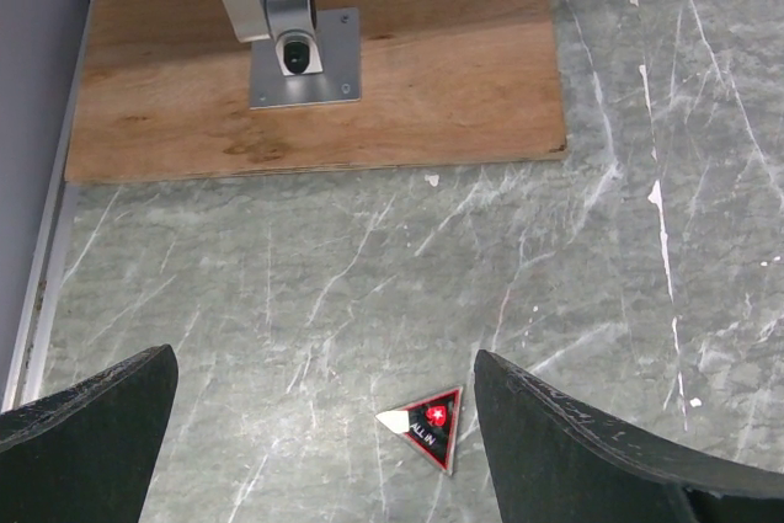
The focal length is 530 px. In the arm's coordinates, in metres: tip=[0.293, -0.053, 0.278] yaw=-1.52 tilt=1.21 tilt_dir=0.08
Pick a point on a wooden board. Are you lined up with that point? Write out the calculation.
Wooden board: at (459, 105)
Spot straight below the gripper: (367, 431)
Error right in the picture ≈ 0.081 m
Error up in the picture ≈ 0.268 m
Picture right, in the arm's axes = (cos(yaw), sin(yaw)) = (cos(-1.52), sin(-1.52)) = (0.051, -0.999)
Picture up, in the arm's axes = (-sin(yaw), cos(yaw)) = (0.999, 0.051)
Move = error right × picture right + error up × picture up = 0.081 × (0.051, -0.999) + 0.268 × (0.999, 0.051) = (0.272, -0.067) m
Goal = tip + move = (0.293, -0.053) + (0.272, -0.067) = (0.565, -0.120) m
Distance to move = √(0.272² + (-0.067)²) = 0.280 m
Lined up (within 0.02 m)? 0.280 ≥ 0.02, so no
